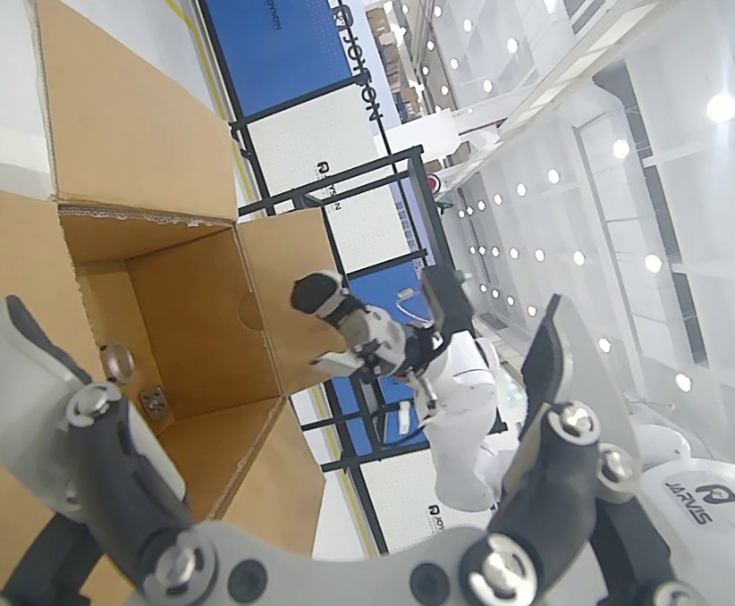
From the camera's viewpoint, the closer of pixel (538, 204) and pixel (587, 46) is pixel (587, 46).
From the camera's viewpoint, the closer of pixel (156, 353) and pixel (637, 309) is pixel (156, 353).
From the camera's viewpoint, the closer of pixel (701, 179) and pixel (21, 423) is pixel (21, 423).
The real-world distance between pixel (538, 204) and pixel (701, 179) is approximately 2.30 metres.
